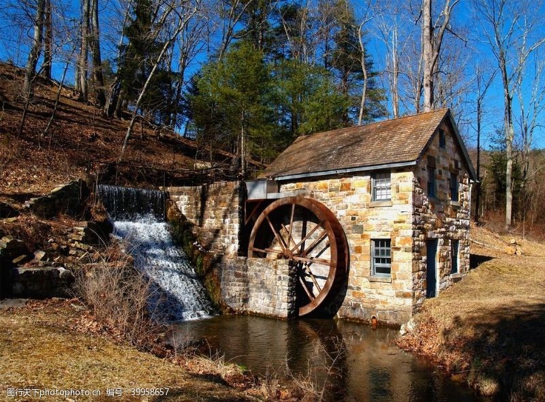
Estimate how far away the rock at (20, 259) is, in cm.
884.4
